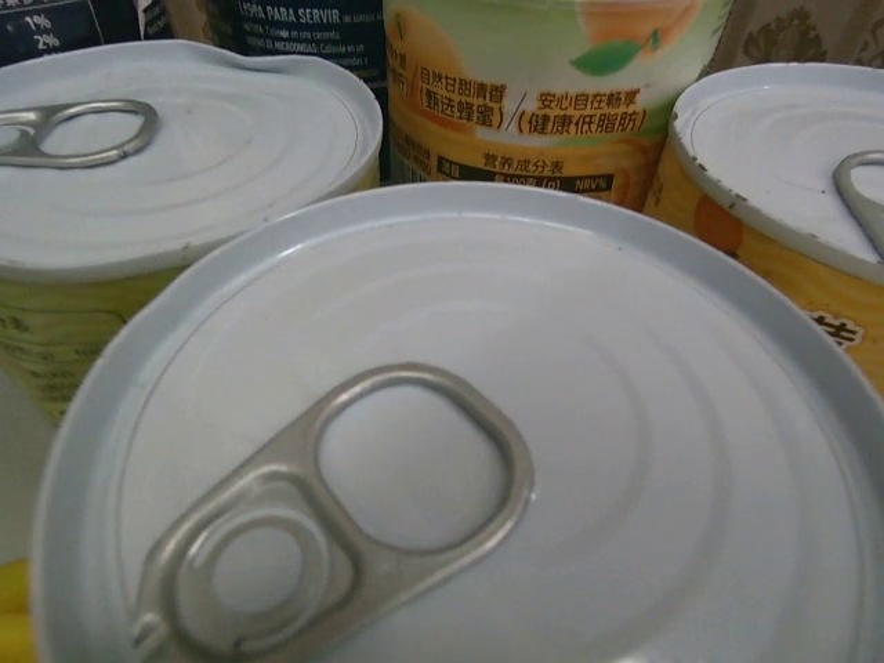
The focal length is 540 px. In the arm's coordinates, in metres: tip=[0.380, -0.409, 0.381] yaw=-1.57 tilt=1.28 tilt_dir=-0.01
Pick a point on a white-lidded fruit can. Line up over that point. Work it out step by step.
White-lidded fruit can: at (456, 455)
Where the gripper would land: (457, 529)
Offset right in the picture ≈ -0.002 m
Offset up in the picture ≈ -0.015 m (as if seen from straight overhead; perspective puts the point's pixel above the landing spot)
Picture right, in the arm's axes = (cos(yaw), sin(yaw)) = (cos(-1.57), sin(-1.57)) = (0.001, -1.000)
Picture up, in the arm's axes = (-sin(yaw), cos(yaw)) = (1.000, 0.001)
Move = offset right * picture right + offset up * picture up = -0.002 * (0.001, -1.000) + (-0.015) * (1.000, 0.001) = (-0.015, 0.002) m
Goal = tip + move = (0.380, -0.409) + (-0.015, 0.002) = (0.365, -0.407) m
Length of the move = sqrt((-0.015)^2 + 0.002^2) = 0.015 m
Lined up to begin with (within 0.02 m)? 0.015 < 0.02, so yes
